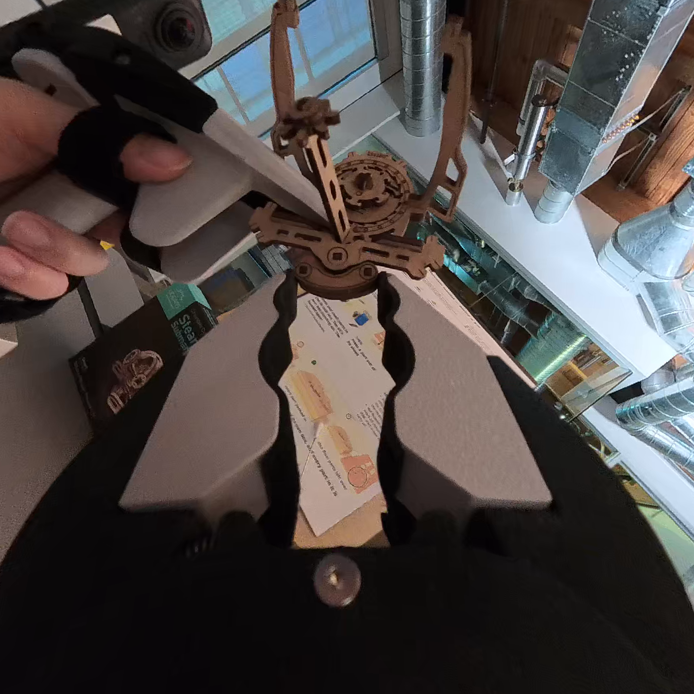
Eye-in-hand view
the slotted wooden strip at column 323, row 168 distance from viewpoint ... 5.0 inches
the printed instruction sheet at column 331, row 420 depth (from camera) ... 19.6 inches
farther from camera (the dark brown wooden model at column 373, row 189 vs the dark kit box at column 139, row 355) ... The dark kit box
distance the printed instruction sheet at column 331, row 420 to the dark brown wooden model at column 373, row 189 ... 14.9 inches
